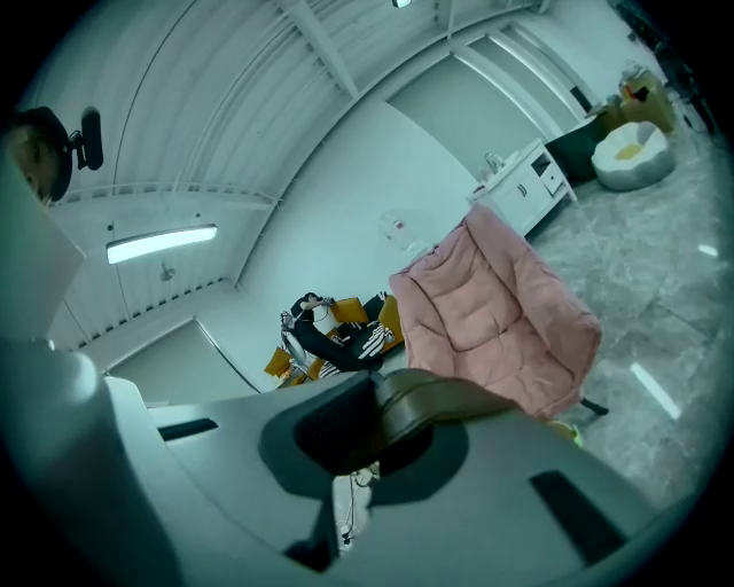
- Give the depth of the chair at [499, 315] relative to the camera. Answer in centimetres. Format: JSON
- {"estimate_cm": 62.0}
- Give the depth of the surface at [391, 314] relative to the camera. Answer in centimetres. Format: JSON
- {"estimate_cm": 203.9}
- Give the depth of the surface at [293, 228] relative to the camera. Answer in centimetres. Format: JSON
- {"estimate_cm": 237.5}
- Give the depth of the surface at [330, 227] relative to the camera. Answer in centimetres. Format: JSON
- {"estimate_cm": 223.4}
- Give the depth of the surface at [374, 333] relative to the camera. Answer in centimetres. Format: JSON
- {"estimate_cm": 199.9}
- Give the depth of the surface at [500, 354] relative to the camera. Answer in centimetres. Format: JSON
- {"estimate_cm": 54.4}
